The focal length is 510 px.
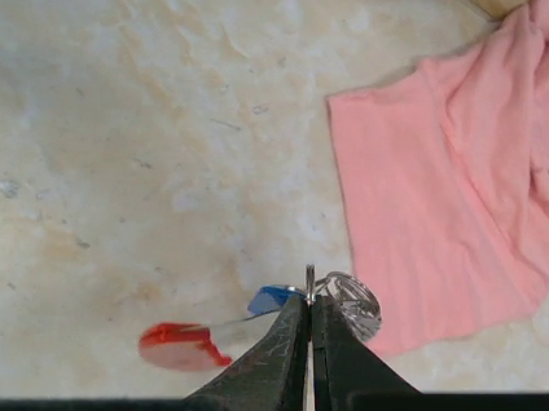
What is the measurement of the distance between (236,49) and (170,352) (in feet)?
0.606

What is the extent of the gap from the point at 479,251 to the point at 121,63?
279 mm

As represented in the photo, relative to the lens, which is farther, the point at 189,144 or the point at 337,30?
the point at 337,30

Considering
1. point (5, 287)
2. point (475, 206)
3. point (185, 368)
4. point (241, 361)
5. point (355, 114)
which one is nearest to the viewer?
point (241, 361)

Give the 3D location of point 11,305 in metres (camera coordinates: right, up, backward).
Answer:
(-0.126, -0.048, -0.253)

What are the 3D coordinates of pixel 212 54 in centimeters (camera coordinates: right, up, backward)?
(-3.6, 9.0, -31.6)

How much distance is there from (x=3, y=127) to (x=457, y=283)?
30.4 centimetres

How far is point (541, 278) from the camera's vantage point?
1.294ft

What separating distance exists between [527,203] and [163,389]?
11.80 inches

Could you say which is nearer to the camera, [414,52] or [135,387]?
[135,387]

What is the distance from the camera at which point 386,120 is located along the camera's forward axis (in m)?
0.353

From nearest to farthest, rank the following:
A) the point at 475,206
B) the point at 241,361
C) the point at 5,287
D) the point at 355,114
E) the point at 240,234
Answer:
the point at 241,361, the point at 5,287, the point at 240,234, the point at 355,114, the point at 475,206

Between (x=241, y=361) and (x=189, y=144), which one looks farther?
(x=189, y=144)

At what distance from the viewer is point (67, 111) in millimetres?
278

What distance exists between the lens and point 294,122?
1.094 ft

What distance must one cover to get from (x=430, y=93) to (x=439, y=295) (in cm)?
14.6

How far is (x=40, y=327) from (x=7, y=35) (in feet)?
0.480

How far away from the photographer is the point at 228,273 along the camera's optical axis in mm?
300

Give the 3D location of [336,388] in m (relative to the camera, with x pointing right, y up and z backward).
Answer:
(0.010, -0.029, -0.077)

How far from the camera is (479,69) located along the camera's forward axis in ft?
1.259

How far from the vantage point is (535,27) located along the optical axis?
387 millimetres

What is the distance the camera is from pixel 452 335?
0.356 metres

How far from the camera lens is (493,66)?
15.13 inches
